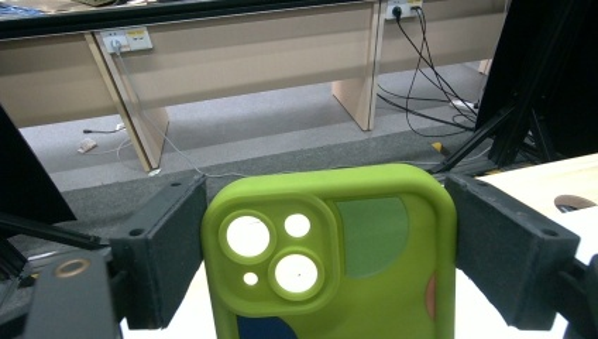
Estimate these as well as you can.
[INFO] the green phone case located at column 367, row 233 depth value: 8 cm
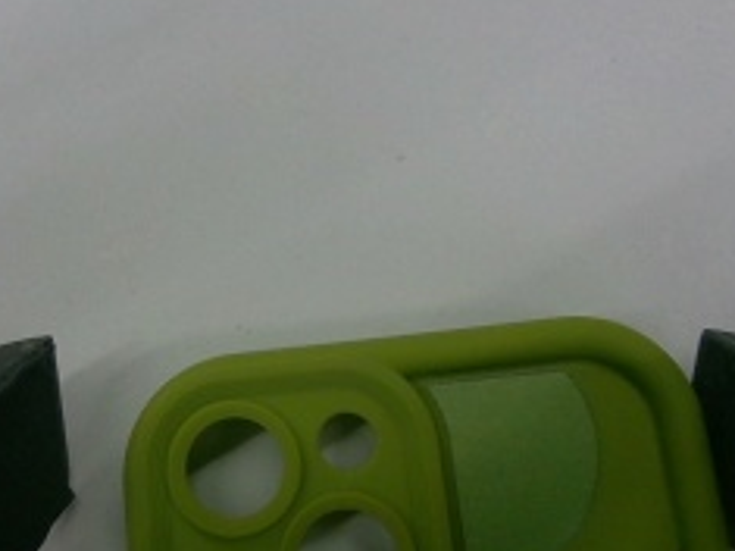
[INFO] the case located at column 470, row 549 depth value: 9 cm
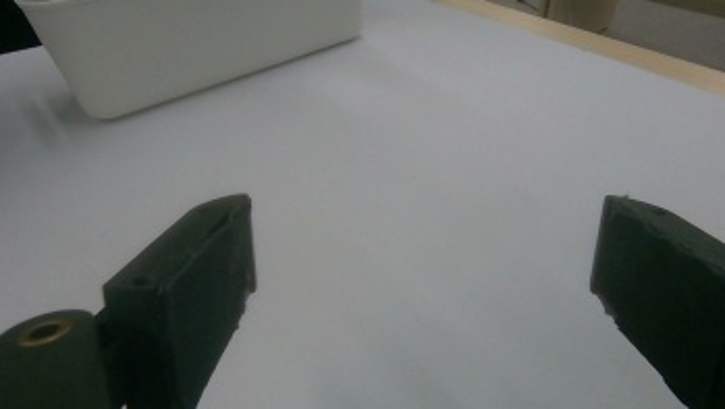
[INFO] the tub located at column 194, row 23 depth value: 35 cm
